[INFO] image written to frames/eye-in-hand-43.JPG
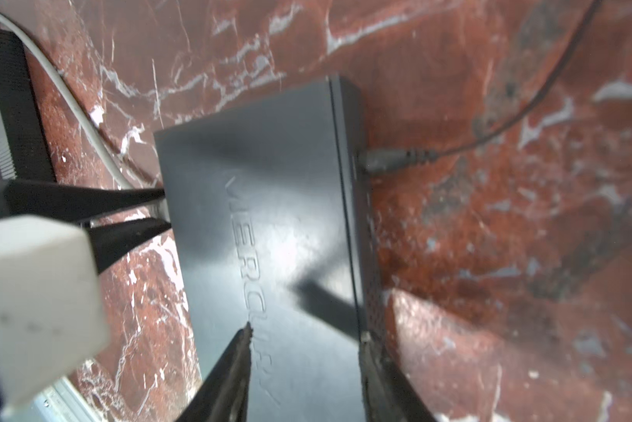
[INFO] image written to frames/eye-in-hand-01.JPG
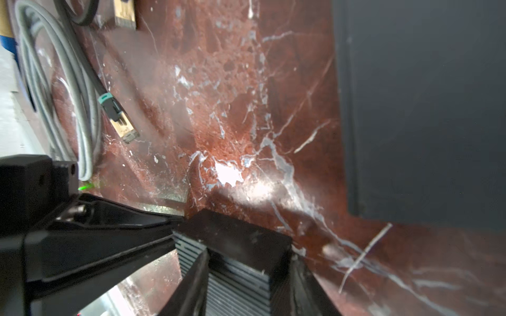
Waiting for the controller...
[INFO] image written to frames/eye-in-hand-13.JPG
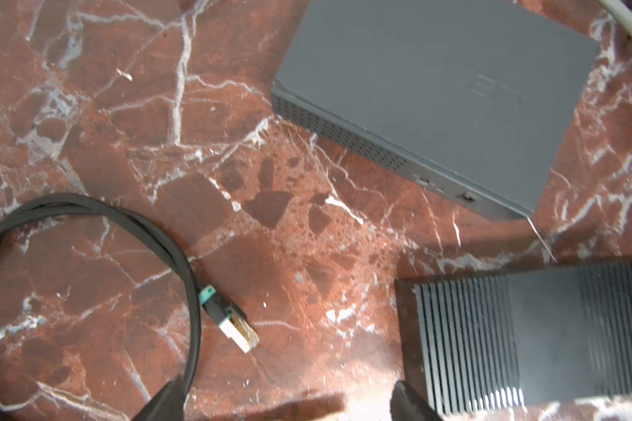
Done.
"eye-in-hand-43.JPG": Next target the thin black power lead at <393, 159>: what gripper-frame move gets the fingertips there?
It's 3.4 cm right, 5.5 cm up and 2.6 cm forward.
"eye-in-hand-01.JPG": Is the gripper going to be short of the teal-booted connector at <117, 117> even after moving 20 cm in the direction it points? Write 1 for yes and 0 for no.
0
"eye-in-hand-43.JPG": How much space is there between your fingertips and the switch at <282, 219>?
I'd put it at 4.2 cm.
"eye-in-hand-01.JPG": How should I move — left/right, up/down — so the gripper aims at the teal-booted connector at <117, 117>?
Move the gripper 9.6 cm left and 5.3 cm up.
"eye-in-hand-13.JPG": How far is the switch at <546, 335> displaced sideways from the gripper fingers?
I'd say 14.1 cm right.
